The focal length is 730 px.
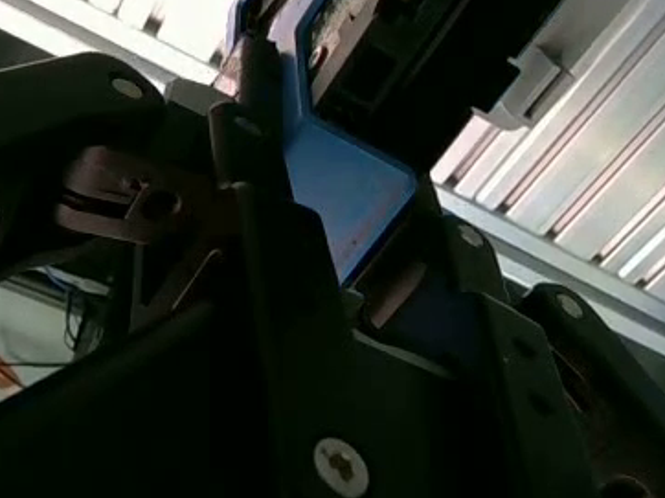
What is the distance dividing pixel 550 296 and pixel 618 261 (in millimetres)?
394

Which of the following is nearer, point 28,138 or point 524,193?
point 28,138

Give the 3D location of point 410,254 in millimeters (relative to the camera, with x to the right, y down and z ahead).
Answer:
(13, 1, 130)

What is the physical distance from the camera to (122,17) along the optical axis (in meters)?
0.368

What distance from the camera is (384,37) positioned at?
4.70 inches

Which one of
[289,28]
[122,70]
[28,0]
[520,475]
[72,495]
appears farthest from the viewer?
[28,0]

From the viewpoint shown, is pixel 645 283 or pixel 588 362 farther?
pixel 645 283

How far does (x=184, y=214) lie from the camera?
0.347 feet

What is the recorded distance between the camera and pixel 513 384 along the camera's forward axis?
0.299 feet

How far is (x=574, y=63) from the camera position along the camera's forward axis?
397 millimetres

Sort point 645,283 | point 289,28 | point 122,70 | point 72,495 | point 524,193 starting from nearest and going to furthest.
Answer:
point 72,495 → point 122,70 → point 289,28 → point 524,193 → point 645,283

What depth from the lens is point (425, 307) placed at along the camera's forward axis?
0.389 ft

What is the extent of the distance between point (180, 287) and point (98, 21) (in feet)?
1.034

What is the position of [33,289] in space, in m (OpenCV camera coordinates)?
(-0.560, 0.076, 1.335)

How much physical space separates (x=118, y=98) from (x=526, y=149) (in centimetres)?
36.6

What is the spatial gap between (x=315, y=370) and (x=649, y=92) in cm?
40.0

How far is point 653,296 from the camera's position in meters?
0.513

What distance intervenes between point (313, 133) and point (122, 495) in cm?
7.5

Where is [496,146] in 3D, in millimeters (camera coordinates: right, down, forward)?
(96, -61, 433)

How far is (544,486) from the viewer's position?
0.080m

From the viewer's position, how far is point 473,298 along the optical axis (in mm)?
107

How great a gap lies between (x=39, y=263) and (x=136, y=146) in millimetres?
22

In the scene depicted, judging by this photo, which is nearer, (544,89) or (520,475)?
(520,475)
